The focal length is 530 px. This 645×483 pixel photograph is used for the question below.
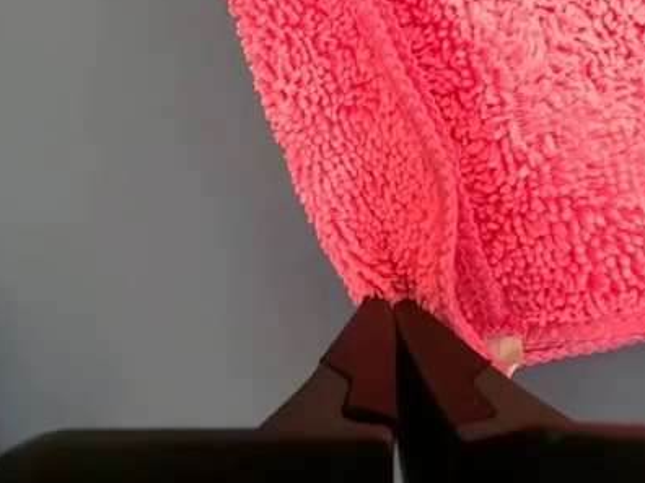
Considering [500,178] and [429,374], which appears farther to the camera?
[500,178]

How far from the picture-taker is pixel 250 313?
123 millimetres

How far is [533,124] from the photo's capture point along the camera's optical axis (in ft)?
0.35

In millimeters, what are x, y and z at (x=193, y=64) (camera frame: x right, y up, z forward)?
(-31, 43, 129)

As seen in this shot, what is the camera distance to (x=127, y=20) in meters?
0.14

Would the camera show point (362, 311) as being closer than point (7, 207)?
Yes

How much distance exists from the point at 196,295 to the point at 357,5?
0.246 ft

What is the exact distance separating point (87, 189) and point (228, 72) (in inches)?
1.94

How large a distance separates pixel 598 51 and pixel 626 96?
1.1 centimetres

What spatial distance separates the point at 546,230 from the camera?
106mm

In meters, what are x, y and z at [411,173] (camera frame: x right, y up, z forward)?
(0.018, 0.014, 0.105)

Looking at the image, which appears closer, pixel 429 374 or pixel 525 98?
pixel 429 374

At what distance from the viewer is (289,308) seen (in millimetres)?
120

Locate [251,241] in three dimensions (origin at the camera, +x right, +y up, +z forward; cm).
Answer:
(-1.6, 0.0, 12.3)

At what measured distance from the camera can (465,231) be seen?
10.7 cm

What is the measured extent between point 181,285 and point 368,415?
7.9cm

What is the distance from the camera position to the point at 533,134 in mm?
106

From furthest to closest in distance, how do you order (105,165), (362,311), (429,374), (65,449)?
(105,165) > (362,311) > (429,374) > (65,449)

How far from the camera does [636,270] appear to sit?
10.3 centimetres

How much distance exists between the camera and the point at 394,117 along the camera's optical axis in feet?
0.35

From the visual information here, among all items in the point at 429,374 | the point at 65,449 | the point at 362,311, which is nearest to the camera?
the point at 65,449

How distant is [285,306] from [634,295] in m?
0.07
